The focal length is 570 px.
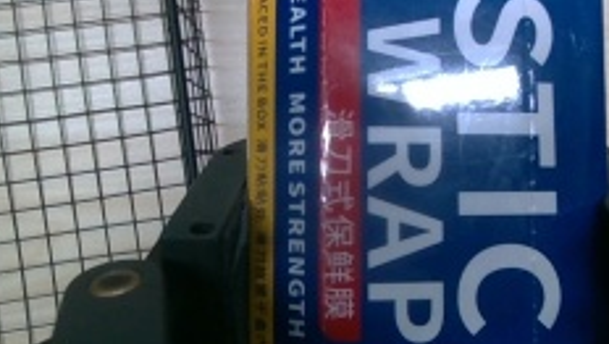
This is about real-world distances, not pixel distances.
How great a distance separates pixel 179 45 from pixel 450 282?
0.450 ft

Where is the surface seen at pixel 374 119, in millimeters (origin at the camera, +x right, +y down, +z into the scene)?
(9, -7, 74)

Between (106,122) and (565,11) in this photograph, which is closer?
(565,11)

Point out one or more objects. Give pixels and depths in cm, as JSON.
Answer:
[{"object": "plastic wrap box", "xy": [442, 143], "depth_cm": 7.4}]

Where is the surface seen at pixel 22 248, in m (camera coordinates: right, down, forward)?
(-0.125, 0.033, 0.267)

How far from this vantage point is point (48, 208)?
26.6cm

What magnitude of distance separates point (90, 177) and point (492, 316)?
0.228 metres

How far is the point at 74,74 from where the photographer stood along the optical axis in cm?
26.3

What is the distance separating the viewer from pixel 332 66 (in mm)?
75

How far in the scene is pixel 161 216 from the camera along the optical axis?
0.268 meters

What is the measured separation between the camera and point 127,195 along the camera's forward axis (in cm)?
26.8

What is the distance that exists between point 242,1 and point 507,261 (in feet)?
0.709

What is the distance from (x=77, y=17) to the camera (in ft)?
0.861

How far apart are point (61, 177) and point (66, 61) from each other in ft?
0.170

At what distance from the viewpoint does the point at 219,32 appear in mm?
263

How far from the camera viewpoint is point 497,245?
7.4cm
